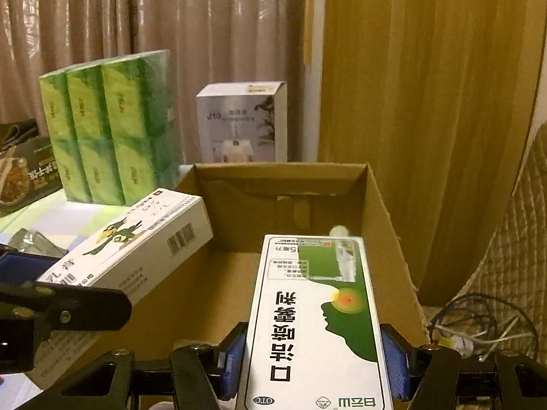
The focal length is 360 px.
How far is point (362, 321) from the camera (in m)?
0.136
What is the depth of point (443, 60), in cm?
63.2
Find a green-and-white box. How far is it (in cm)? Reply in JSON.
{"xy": [313, 360], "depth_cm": 12.0}
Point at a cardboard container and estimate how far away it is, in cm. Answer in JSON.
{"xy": [199, 303], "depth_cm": 39.3}
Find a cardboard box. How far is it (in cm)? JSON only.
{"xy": [241, 117], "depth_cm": 54.4}
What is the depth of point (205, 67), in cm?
132.3
